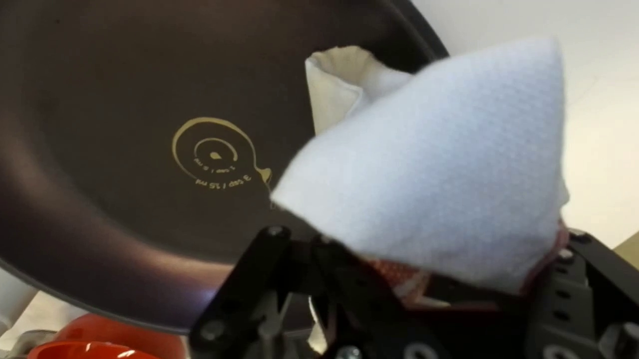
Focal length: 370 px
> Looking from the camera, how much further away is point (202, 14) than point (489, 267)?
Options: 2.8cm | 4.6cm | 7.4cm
7.4cm
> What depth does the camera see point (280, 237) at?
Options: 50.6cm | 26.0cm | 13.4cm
13.4cm
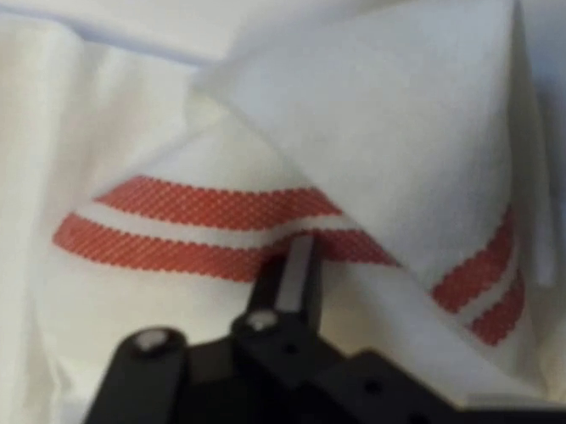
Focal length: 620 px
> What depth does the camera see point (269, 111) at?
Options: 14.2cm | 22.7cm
14.2cm
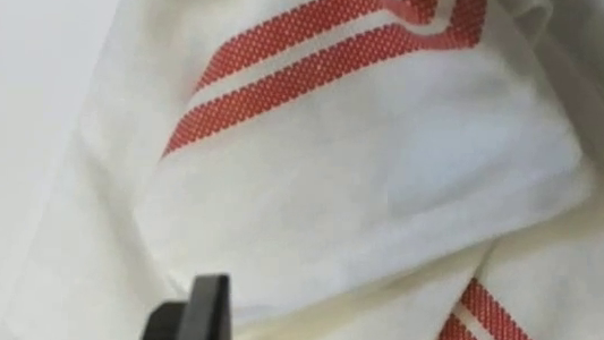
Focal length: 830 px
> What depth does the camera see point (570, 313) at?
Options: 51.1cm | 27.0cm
27.0cm
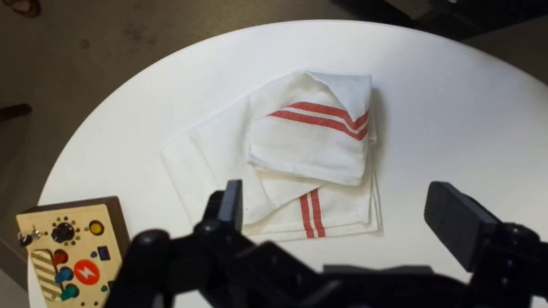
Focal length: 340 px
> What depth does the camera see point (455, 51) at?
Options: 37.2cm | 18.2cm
37.2cm
